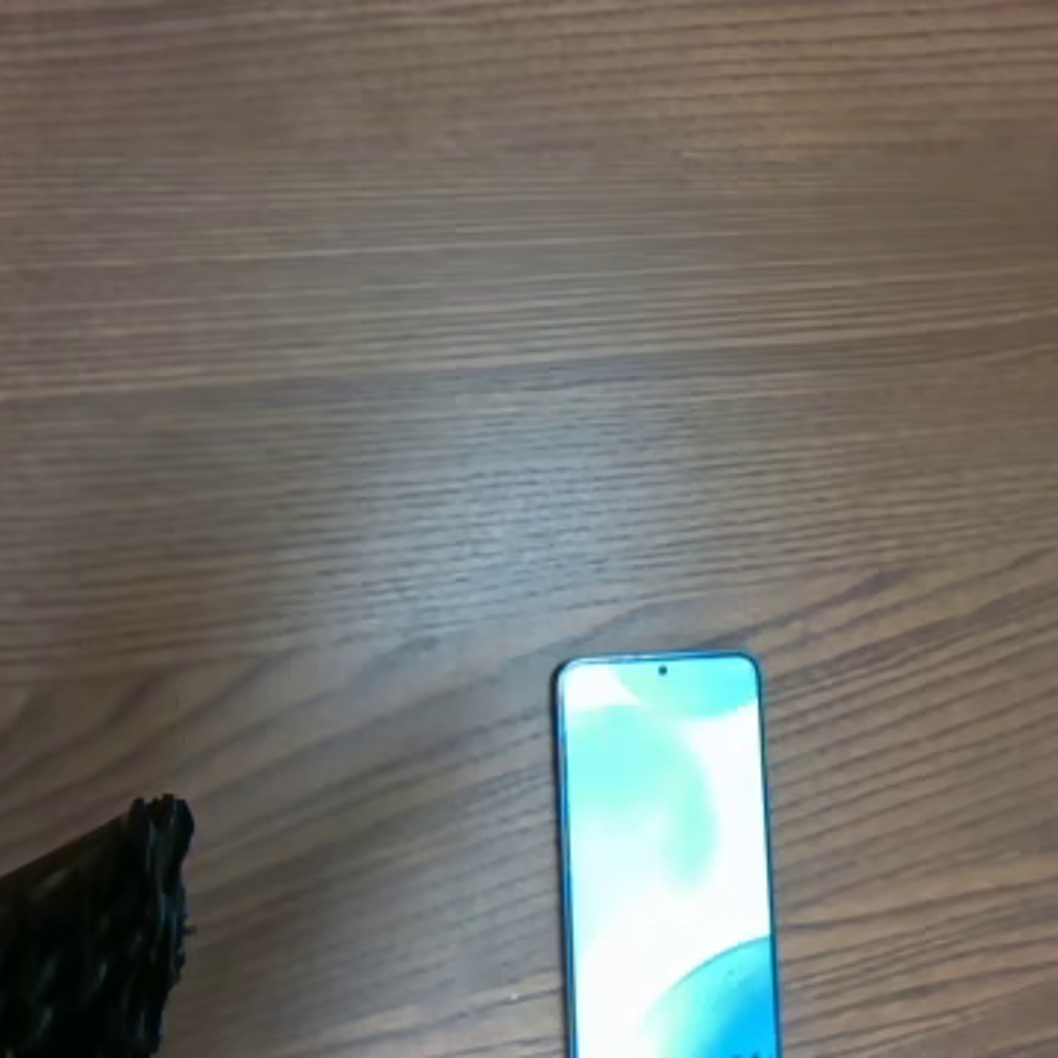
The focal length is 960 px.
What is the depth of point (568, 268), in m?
0.354
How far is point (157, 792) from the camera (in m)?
0.295
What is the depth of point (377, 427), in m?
0.327
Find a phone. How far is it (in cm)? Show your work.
Pixel: (674, 988)
Edge pixels: (561, 862), (767, 854)
Span in pixels = sqrt((767 - 561)**2 + (862 - 854)**2) = 206 px
Physical span ~ 7.4 cm
Distance = focal length * physical span / span in pixels = 960 * 7.4 / 206 = 34.5 cm
